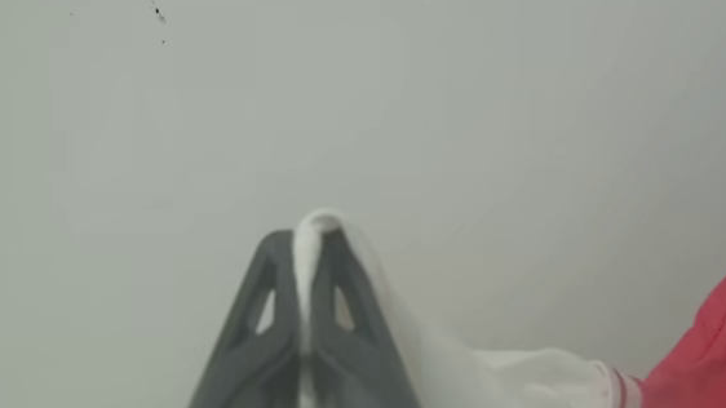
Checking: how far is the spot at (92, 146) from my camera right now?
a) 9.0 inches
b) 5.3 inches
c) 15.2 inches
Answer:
c
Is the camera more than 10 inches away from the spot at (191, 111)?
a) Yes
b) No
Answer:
a
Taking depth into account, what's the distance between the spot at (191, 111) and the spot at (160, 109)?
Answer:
0.8 inches
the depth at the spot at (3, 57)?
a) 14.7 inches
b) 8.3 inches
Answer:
a
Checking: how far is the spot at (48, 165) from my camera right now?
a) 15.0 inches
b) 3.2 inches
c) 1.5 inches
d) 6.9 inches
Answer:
a
